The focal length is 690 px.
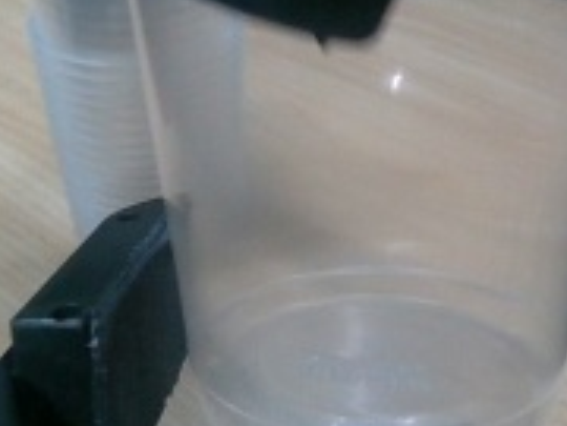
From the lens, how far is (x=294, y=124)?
7.2 centimetres

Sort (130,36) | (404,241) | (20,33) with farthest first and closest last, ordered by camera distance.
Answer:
1. (20,33)
2. (130,36)
3. (404,241)

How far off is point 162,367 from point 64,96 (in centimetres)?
16.0

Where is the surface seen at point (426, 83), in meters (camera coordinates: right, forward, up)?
(0.015, 0.070, 0.013)

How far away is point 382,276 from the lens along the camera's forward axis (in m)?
0.079

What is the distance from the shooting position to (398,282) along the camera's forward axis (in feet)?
0.259

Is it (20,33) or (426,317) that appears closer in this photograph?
(426,317)

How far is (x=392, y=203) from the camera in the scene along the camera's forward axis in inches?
2.95

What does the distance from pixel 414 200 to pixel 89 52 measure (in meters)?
0.168

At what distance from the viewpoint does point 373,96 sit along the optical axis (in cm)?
7.0

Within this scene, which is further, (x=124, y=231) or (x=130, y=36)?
(x=130, y=36)

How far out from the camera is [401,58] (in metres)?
0.073

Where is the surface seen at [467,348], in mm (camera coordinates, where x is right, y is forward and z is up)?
(23, 83, -17)

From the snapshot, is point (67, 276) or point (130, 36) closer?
point (67, 276)

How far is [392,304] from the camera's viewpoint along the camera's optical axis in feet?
0.262

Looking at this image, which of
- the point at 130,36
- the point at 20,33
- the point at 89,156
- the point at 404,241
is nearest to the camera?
the point at 404,241

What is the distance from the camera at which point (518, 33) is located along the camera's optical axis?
0.225 feet

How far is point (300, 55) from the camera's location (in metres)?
0.071

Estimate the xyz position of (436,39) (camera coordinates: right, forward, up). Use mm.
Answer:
(16, 71, 18)

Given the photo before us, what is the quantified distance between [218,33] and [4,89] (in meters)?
0.334
